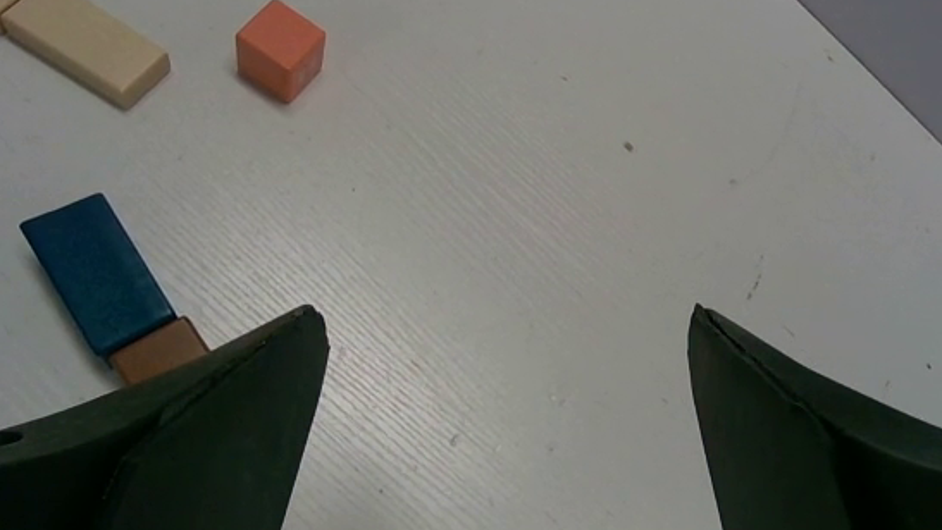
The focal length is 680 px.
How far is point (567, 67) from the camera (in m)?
0.404
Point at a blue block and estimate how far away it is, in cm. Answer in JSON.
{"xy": [83, 248], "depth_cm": 25.4}
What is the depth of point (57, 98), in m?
0.295
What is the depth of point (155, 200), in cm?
29.6
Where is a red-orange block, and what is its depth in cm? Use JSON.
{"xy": [279, 45], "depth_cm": 31.0}
